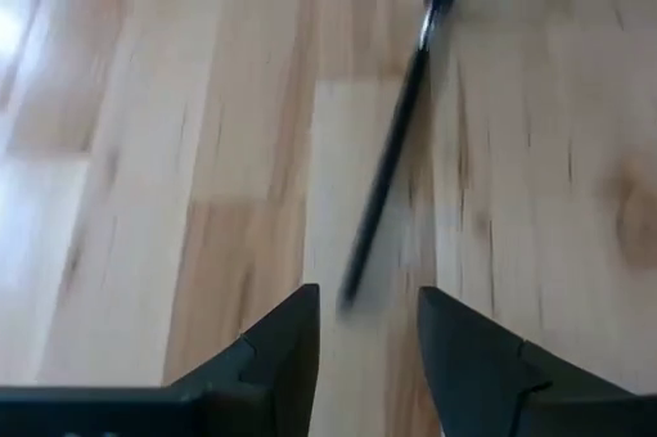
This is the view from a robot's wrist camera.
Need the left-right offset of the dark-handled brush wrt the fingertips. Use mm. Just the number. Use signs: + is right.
+10
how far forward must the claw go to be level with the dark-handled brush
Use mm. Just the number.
56
